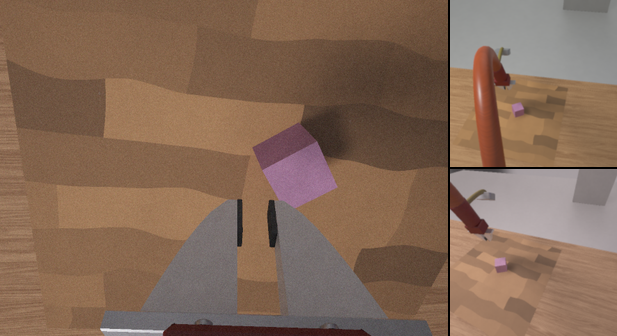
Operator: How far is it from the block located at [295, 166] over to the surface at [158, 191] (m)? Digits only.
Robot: 0.113
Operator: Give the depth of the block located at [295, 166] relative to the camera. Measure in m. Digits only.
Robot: 0.213
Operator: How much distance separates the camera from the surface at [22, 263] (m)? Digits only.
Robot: 0.279
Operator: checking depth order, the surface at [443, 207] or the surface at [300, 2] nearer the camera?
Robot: surface at [300, 2]
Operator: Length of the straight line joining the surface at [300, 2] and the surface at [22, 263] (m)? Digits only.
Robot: 0.307
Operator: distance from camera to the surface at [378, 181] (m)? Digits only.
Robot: 0.273
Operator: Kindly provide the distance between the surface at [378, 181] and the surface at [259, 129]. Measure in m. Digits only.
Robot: 0.118
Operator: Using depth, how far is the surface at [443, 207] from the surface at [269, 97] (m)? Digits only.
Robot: 0.199
